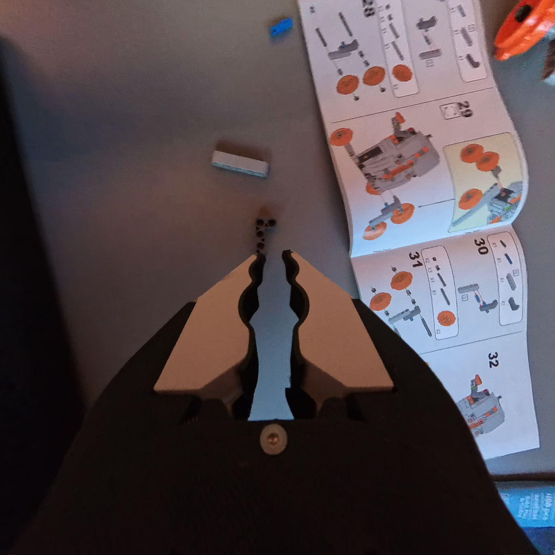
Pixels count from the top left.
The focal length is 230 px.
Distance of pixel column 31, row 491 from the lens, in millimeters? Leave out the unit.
157
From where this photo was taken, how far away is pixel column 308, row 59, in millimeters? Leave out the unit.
164
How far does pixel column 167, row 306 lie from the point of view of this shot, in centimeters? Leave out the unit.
17.2
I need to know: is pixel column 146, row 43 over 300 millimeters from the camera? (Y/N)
N
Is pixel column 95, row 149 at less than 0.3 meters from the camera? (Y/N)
Y
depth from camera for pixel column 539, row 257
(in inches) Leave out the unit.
7.0
